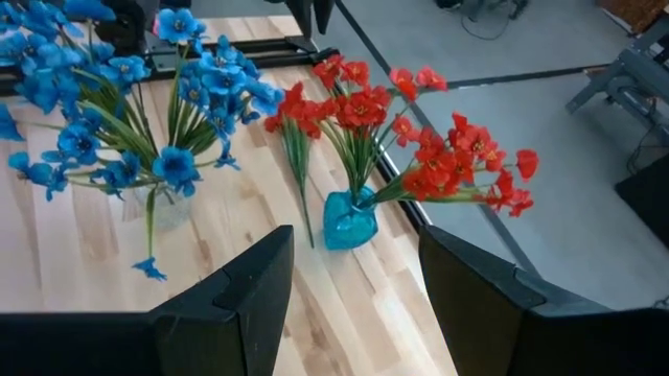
Query: Viewed in portrait after an anticlockwise quarter-turn, does the single blue flower seen at 148,268 lie toward the top or bottom?
Result: Bottom
Query: If I exchange the positions of the teal vase and the single blue flower seen at 148,268, which way does the single blue flower seen at 148,268 travel in this photo, left or right?
Result: Right
Query: Considering only the single blue flower seen at 148,268 and the teal vase, is the single blue flower seen at 148,268 in the background or the foreground?
Result: The foreground
